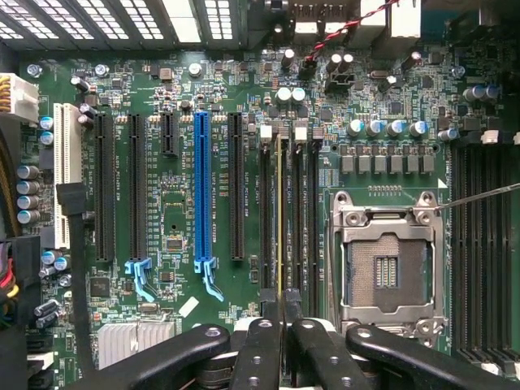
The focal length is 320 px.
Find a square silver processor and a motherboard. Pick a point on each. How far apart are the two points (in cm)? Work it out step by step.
Square silver processor: at (391, 248), depth ≈ 20.3 cm
Motherboard: at (239, 175), depth ≈ 19.7 cm
Offset across the image ≈ 10.7 cm
Depth offset = 20.3 − 19.7 = 0.6 cm
Total distance = √(offset across the image² + depth offset²) = √(10.7² + 0.6²) = 10.7 cm
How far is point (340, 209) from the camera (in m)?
0.204
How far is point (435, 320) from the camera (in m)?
0.205
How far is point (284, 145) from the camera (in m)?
0.195
